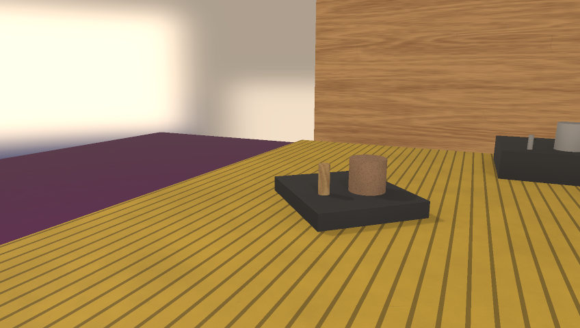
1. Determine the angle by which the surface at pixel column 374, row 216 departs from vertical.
approx. 0°
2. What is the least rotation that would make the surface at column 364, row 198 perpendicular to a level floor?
approx. 89°
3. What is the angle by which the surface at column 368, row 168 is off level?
approx. 90°
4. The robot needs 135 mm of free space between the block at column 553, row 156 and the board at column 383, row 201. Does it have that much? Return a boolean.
true
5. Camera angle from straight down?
approx. 78°
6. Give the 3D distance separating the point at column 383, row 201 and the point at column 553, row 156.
approx. 290 mm
